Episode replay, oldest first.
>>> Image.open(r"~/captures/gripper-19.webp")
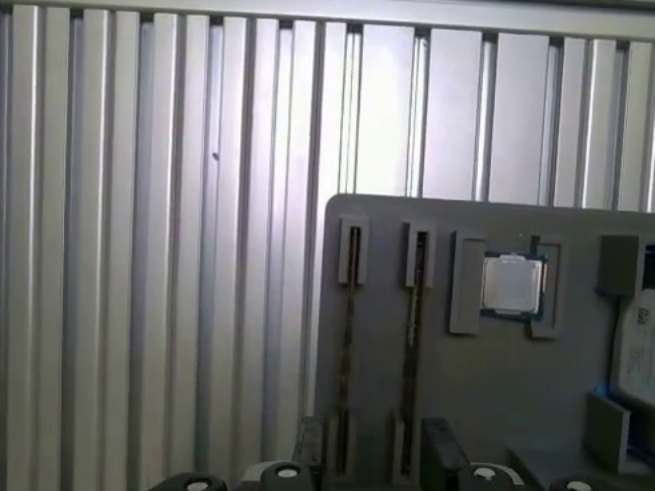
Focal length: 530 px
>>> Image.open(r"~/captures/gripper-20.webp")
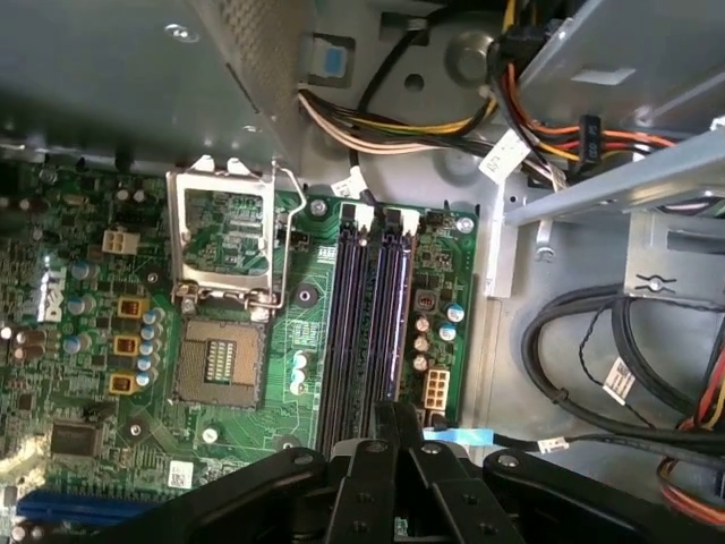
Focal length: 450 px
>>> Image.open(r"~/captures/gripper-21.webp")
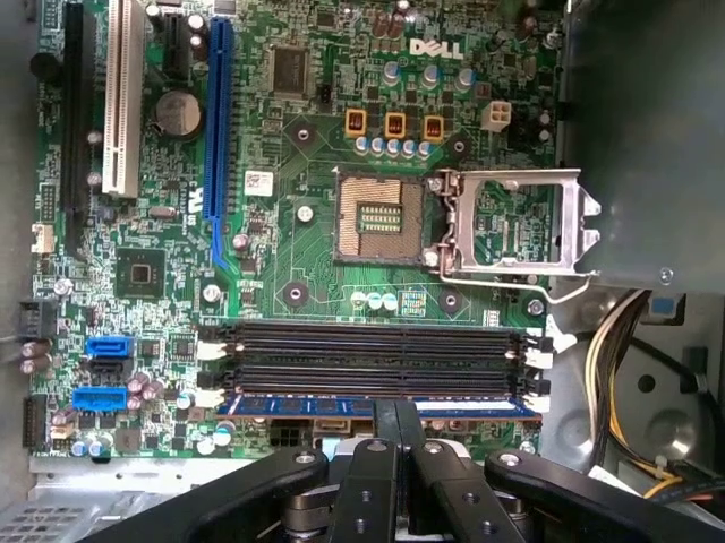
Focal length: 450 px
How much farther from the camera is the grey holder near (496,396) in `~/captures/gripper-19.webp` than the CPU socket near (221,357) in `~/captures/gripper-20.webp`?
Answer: 9.1 cm.
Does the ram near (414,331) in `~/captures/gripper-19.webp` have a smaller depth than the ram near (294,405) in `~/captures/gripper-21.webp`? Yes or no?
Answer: No.
